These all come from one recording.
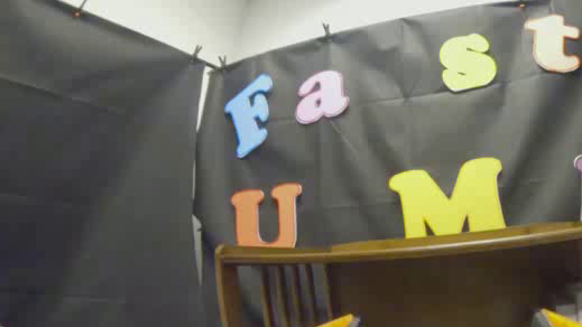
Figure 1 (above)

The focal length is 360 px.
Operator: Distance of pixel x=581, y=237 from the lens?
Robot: 0.28 m
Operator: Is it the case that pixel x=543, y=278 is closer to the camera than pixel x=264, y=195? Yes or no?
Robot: Yes
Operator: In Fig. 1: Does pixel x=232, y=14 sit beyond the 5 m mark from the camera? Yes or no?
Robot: No
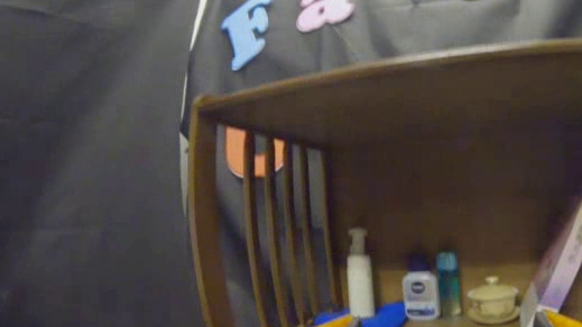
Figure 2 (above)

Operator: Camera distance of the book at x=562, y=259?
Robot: 0.33 m
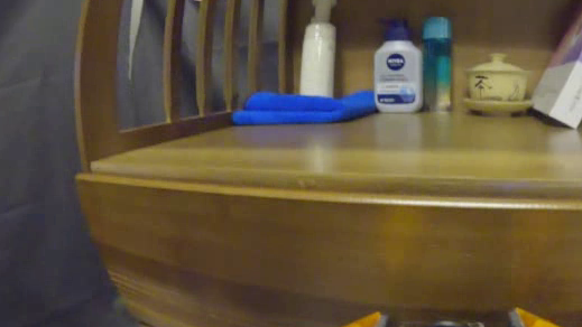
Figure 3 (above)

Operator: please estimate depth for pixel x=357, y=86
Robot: 0.49 m
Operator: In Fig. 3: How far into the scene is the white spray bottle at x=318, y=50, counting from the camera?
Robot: 0.45 m
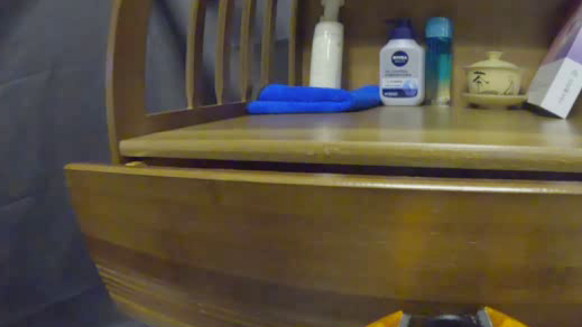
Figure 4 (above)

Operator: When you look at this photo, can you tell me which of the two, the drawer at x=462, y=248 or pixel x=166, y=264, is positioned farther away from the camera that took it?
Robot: Pixel x=166, y=264
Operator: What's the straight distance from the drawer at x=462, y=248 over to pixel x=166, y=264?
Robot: 0.20 m
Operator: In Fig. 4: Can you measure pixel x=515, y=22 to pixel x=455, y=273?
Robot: 0.43 m
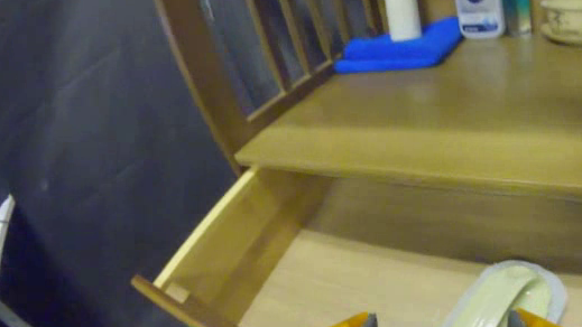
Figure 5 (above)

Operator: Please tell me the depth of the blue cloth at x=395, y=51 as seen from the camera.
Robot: 0.38 m
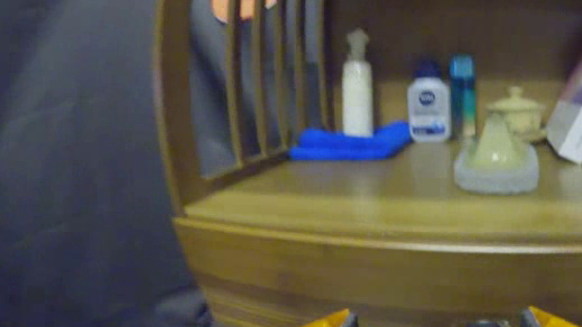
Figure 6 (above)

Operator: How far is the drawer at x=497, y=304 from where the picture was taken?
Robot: 0.18 m
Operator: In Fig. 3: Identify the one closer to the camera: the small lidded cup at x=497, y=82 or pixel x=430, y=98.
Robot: The small lidded cup at x=497, y=82
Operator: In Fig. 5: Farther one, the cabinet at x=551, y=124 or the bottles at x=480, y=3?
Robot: The bottles
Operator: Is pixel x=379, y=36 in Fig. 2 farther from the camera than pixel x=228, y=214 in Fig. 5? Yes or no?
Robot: Yes
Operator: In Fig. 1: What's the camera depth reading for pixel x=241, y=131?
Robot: 1.52 m
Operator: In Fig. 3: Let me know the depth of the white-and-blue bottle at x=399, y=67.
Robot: 0.41 m
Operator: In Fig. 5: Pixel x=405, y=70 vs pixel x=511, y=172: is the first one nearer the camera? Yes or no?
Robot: No
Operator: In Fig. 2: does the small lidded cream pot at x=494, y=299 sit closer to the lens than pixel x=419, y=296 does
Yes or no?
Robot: Yes
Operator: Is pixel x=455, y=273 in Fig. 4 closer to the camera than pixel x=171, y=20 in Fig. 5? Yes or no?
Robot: Yes
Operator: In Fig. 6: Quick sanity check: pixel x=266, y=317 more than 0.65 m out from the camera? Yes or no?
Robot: No
